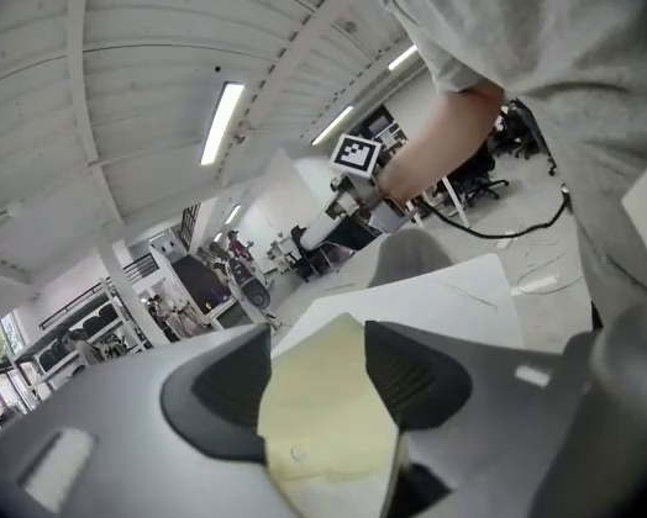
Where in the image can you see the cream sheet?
(330, 428)

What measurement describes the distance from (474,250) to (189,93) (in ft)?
10.677

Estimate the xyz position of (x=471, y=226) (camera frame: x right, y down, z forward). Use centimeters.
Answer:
(171.5, -33.2, 182.0)

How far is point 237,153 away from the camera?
2624 millimetres

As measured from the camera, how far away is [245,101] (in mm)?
1791

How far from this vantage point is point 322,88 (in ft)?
7.834

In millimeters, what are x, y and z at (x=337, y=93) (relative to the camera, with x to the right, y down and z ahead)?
(314, -3200, 2757)

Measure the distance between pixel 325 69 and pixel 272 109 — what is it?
1.043 meters

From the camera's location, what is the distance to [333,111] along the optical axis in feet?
10.607

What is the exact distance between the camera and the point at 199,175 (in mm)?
2750

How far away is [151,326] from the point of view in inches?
83.50

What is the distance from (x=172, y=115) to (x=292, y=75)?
1639mm

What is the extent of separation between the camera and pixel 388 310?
51.6 cm

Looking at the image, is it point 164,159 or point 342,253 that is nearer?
point 164,159

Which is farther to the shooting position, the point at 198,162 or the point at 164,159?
the point at 198,162

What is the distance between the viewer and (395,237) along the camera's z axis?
874 mm

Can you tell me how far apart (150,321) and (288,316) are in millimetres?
2200

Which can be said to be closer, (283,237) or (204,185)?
(204,185)
